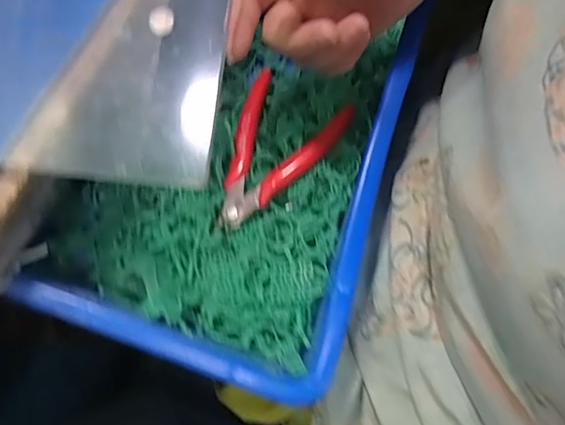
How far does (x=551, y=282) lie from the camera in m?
0.182

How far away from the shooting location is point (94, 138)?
23.4 centimetres

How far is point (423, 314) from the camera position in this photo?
0.306 m

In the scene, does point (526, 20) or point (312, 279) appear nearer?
point (526, 20)

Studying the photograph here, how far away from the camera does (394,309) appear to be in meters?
0.321

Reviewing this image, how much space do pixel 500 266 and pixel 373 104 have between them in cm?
19.2

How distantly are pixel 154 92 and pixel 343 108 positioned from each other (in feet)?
0.538

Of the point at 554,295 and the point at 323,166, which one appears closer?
the point at 554,295

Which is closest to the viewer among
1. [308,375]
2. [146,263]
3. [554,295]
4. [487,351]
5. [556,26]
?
[554,295]

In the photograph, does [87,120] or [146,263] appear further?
[146,263]

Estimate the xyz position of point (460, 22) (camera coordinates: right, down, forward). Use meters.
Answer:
(0.149, -0.158, 0.433)

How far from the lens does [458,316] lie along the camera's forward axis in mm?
275

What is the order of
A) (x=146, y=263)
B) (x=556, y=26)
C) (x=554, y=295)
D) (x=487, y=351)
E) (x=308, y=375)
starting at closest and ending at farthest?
(x=554, y=295)
(x=556, y=26)
(x=487, y=351)
(x=308, y=375)
(x=146, y=263)

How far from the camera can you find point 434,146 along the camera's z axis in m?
0.340

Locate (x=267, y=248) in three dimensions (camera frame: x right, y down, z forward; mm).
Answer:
(-10, 24, 337)

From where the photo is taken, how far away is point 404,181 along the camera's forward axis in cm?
33.6

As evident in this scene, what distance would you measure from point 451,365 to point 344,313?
0.068m

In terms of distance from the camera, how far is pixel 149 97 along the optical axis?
239 millimetres

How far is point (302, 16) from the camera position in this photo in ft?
0.915

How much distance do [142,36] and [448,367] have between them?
24.3cm

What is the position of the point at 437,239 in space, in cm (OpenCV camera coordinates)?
(8.8, 1.5, 29.6)

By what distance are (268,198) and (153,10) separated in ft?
0.464

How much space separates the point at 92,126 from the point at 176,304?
13.3cm
